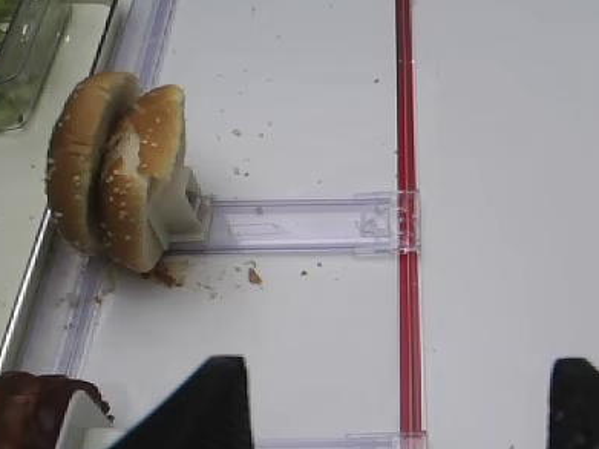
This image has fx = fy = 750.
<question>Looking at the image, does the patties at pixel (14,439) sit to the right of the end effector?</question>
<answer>nope</answer>
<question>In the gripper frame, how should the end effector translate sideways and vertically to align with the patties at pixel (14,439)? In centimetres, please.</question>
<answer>Left: 14.0cm, down: 10.5cm.</answer>
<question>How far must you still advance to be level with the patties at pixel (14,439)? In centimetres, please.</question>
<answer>About 12.7cm.</answer>
